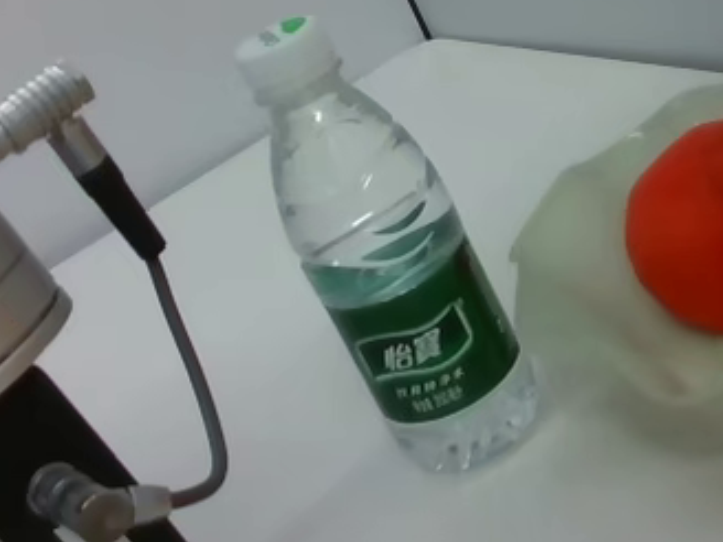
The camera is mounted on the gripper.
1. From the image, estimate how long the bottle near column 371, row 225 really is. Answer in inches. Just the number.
7.0
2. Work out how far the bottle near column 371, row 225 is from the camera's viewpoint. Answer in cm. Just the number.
46.3
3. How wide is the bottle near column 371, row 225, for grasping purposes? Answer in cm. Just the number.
5.8
